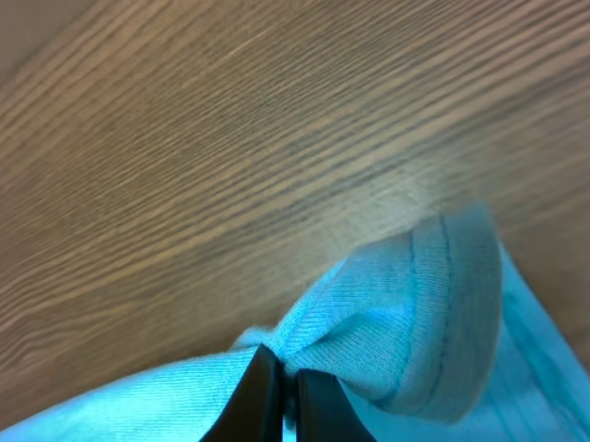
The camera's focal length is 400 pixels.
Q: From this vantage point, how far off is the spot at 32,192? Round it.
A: 9 in.
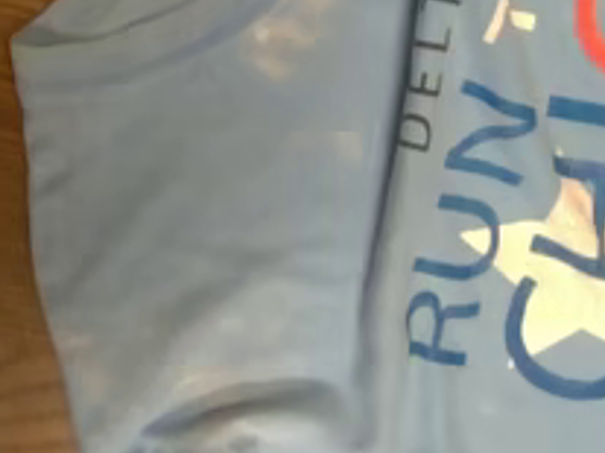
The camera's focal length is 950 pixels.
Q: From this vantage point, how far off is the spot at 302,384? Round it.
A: 15 in.
